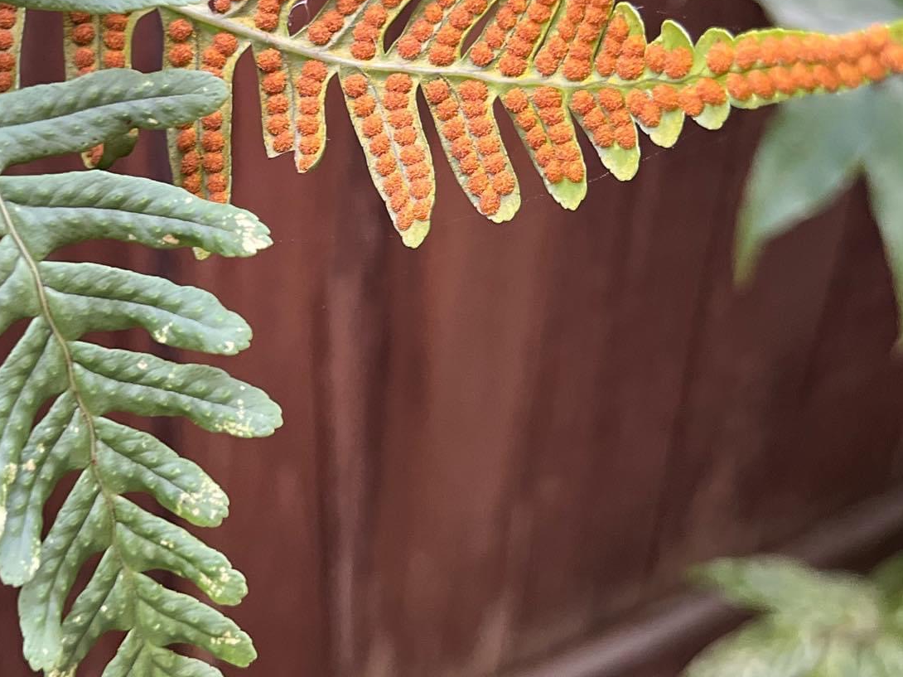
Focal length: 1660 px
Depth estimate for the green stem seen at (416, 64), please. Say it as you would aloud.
Twenty-one centimetres.
